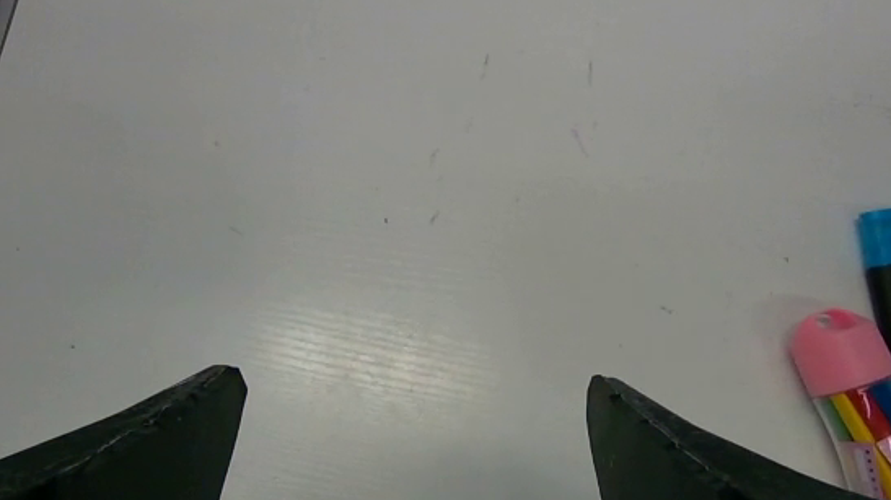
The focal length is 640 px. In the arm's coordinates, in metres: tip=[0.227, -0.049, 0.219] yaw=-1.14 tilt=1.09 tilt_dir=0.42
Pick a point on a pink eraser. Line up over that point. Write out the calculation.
Pink eraser: at (842, 354)
Where the gripper would land: (422, 424)
Error right in the picture ≈ 0.212 m
Error up in the picture ≈ 0.033 m
Picture right, in the arm's axes = (cos(yaw), sin(yaw)) = (cos(-1.14), sin(-1.14)) = (0.418, -0.909)
Picture up, in the arm's axes = (-sin(yaw), cos(yaw)) = (0.909, 0.418)
Move = error right * picture right + error up * picture up = 0.212 * (0.418, -0.909) + 0.033 * (0.909, 0.418) = (0.119, -0.179) m
Goal = tip + move = (0.227, -0.049) + (0.119, -0.179) = (0.346, -0.228) m
Distance to move = sqrt(0.119^2 + (-0.179)^2) = 0.215 m
Lined up before the move (within 0.02 m)? 0.215 >= 0.02, so no
